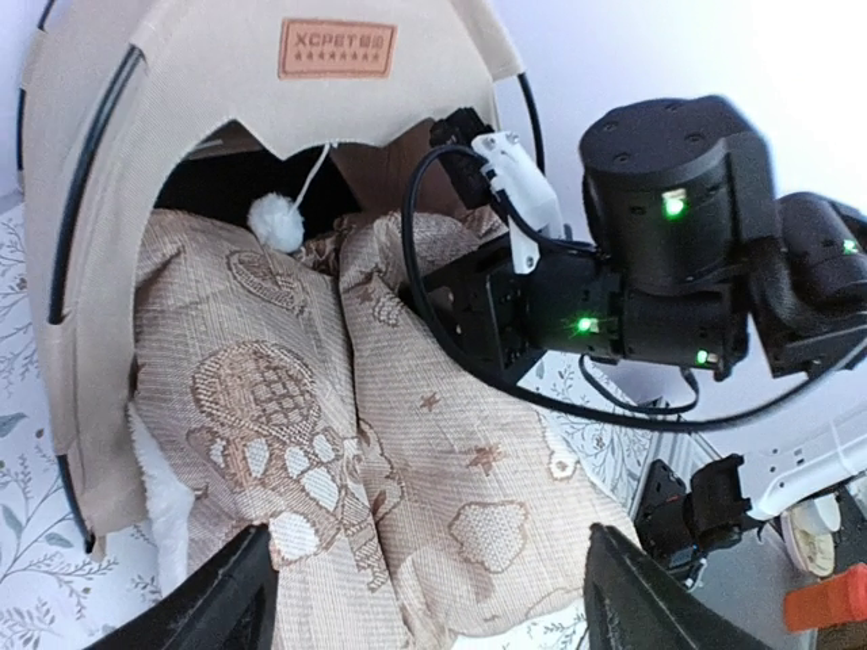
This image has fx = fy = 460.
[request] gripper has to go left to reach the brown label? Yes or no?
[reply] yes
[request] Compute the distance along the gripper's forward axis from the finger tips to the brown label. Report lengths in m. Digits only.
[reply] 0.176
